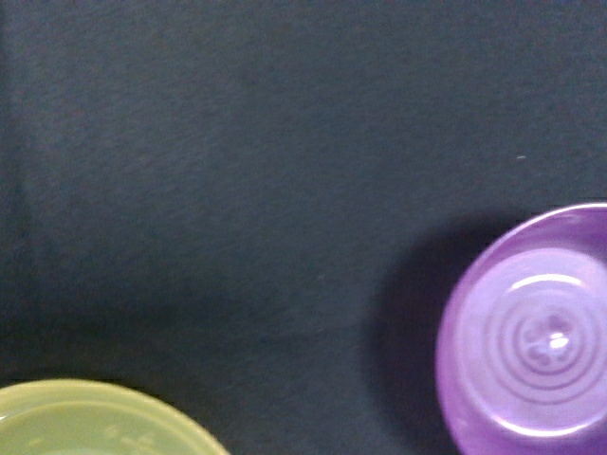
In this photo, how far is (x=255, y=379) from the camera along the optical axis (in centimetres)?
26.1

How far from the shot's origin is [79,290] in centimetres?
26.3

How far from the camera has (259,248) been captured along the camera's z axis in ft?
0.856

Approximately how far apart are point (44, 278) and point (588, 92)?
258mm

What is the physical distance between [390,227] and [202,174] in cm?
8.8

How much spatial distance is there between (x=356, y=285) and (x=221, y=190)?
0.075 meters

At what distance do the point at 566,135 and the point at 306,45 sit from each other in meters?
0.123

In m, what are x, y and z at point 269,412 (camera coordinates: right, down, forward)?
(-0.016, 0.083, 0.261)

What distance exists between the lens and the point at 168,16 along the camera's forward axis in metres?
0.262

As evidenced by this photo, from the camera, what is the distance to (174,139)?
26.2cm

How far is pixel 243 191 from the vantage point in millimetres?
261

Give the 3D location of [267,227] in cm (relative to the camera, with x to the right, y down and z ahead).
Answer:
(-1.7, -0.1, 26.1)

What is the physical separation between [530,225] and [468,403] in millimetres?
84

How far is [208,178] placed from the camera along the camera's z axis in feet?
0.858

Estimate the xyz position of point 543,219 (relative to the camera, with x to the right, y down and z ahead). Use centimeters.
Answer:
(9.1, -0.3, 22.2)

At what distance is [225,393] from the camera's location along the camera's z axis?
261 millimetres

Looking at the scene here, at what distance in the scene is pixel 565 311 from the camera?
25.8 cm

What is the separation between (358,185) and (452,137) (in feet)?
0.155
